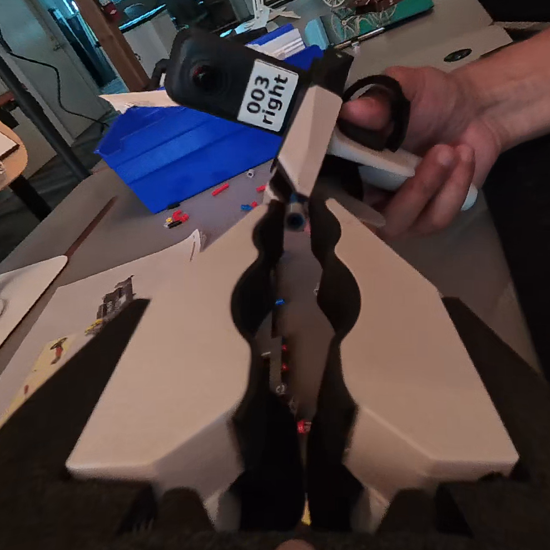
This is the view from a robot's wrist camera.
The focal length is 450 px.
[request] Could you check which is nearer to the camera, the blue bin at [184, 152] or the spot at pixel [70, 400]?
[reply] The nearer one is the spot at pixel [70, 400].
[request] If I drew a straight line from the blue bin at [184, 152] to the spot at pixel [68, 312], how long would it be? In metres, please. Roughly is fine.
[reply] I'd say 0.22 m.
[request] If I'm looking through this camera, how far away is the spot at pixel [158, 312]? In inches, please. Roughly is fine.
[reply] Looks like 4 in.
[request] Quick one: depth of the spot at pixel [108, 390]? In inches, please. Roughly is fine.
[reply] I'd estimate 3 in.
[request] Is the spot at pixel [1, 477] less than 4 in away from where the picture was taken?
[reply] yes
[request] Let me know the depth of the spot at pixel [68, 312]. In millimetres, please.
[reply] Roughly 474 mm from the viewpoint.
